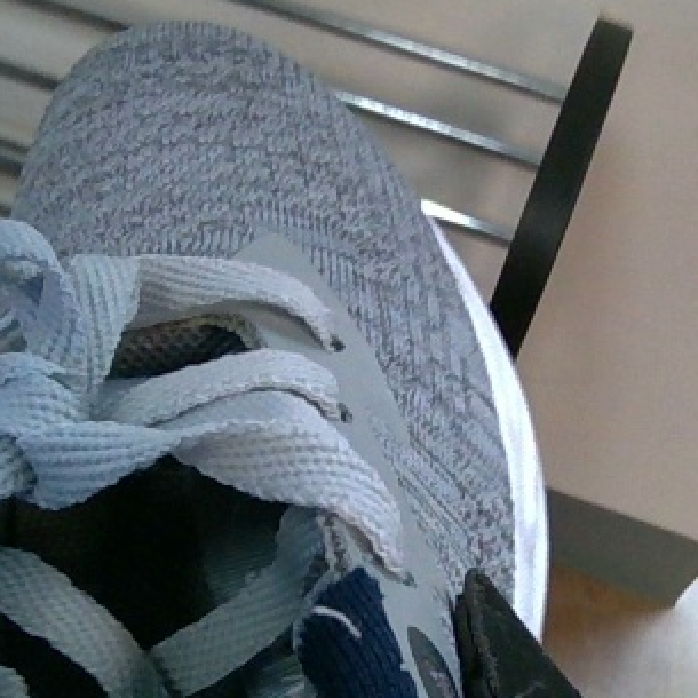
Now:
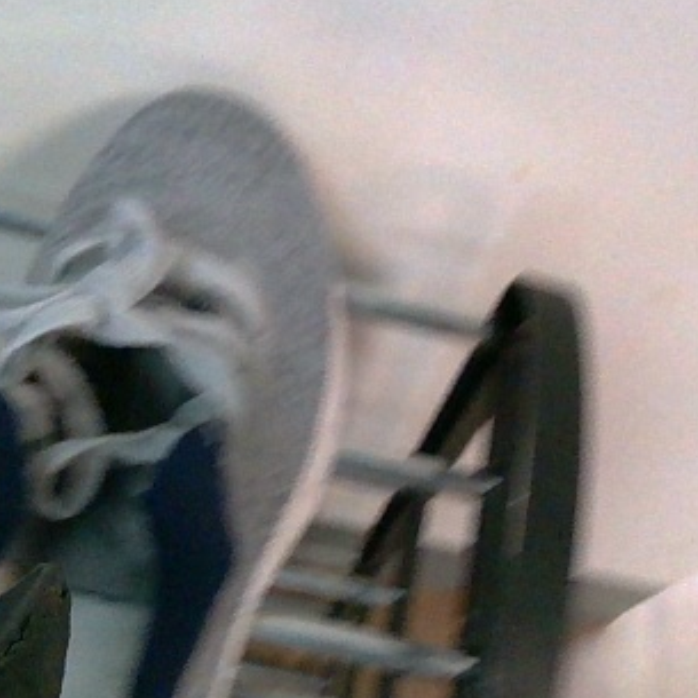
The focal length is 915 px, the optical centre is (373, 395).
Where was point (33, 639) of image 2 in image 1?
on the gripper
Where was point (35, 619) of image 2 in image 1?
on the gripper
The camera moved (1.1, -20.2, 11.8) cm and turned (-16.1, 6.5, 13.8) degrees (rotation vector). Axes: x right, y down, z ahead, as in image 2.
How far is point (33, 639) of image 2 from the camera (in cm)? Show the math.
In image 1: it moves with the camera, so can't triangulate
Depth by eye ~ 8.8 cm
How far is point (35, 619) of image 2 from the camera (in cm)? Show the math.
In image 1: it moves with the camera, so can't triangulate
Depth by eye ~ 8.9 cm
